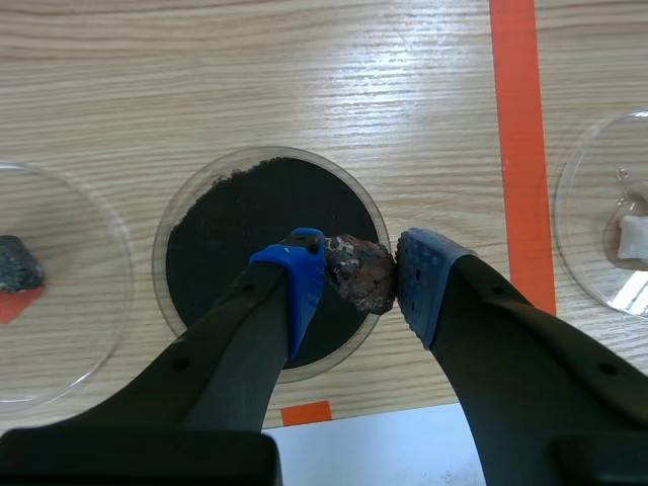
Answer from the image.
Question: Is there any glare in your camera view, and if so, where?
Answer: Yes, on the tabletop near the top

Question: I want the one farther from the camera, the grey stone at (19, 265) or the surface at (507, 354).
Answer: the grey stone at (19, 265)

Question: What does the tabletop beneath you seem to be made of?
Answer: Wood or wood-look laminate

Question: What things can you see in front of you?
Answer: A brown rocky lump held between two blue-tipped gripper fingers, a clear dish of black powder, two other clear dishes holding a dark lump and a white piece, orange tape and a white sheet on a wood-grain table.

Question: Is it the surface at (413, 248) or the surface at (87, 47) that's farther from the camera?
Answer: the surface at (87, 47)

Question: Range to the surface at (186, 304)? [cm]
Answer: around 15.8 centimeters

